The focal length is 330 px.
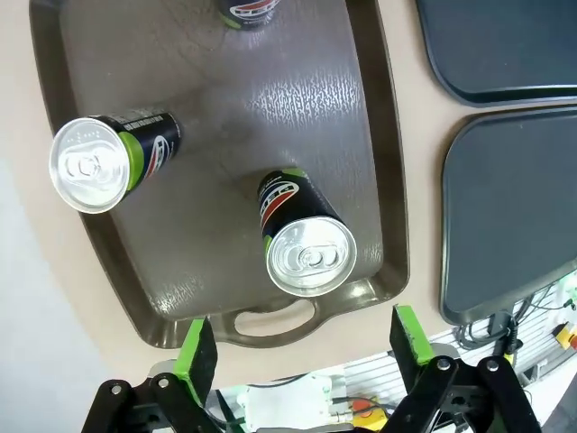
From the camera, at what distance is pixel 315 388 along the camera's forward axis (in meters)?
0.545

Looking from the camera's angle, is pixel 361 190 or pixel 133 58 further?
pixel 361 190

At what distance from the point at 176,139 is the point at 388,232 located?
0.704 ft

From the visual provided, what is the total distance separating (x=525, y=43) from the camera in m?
0.253

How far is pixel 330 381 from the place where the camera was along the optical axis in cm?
58.4

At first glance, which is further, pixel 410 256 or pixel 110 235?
pixel 410 256

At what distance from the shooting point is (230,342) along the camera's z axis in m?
0.325

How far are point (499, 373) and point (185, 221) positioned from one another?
0.892 ft

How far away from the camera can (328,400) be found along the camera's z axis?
0.553 m

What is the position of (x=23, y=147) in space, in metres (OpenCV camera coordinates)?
(-0.266, -0.074, 0.246)

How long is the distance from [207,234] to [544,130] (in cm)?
40.4

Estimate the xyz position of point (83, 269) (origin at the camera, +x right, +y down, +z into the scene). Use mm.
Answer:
(-223, 52, 305)

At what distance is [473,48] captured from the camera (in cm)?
25.4

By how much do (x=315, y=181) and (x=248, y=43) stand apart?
0.438 ft

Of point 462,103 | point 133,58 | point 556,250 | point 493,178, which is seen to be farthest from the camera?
point 556,250

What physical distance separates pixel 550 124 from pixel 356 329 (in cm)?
35.0

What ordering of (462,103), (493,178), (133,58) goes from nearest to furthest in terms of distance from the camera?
1. (133,58)
2. (462,103)
3. (493,178)

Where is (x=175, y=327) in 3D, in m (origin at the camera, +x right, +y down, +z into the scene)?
(-0.124, 0.117, 0.331)

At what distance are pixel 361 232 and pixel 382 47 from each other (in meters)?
0.173

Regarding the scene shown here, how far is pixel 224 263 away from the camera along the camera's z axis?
314 millimetres

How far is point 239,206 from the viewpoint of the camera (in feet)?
0.960

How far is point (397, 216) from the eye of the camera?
30.0 cm
